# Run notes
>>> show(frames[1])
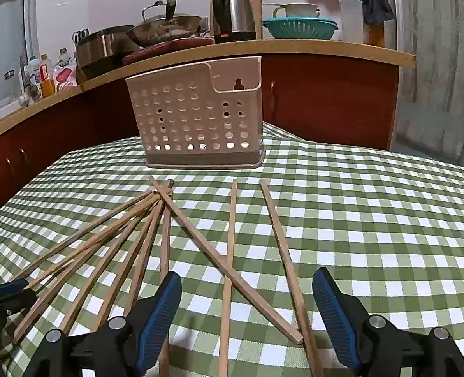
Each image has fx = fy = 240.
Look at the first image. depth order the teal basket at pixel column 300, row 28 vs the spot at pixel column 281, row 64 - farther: The teal basket at pixel column 300, row 28
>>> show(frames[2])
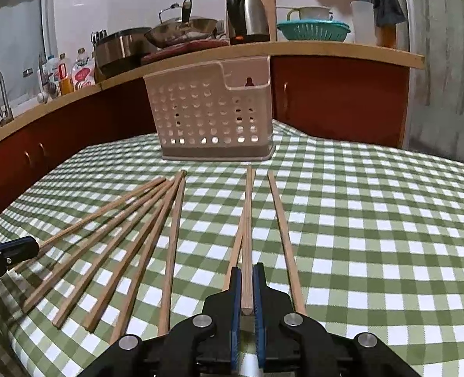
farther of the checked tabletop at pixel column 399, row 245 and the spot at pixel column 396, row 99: The spot at pixel column 396, row 99
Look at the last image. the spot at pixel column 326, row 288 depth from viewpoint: 0.148 meters
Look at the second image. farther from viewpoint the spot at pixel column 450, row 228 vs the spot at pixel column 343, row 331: The spot at pixel column 450, row 228
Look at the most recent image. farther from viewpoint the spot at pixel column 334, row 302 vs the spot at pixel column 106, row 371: The spot at pixel column 334, row 302
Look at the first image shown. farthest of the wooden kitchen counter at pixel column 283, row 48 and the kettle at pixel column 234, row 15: The kettle
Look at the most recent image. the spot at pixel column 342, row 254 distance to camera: 0.172 meters
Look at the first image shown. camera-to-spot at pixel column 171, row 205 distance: 0.255 meters
